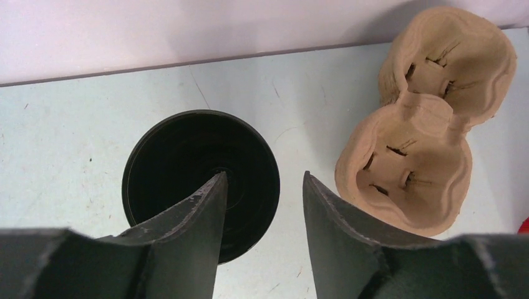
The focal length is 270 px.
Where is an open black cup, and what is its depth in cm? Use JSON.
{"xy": [187, 162], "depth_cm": 18.6}
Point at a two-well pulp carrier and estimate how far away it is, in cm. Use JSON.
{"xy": [406, 168], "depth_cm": 27.6}
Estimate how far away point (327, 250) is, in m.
0.091
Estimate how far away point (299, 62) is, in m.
0.323
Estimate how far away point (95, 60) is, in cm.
28.5
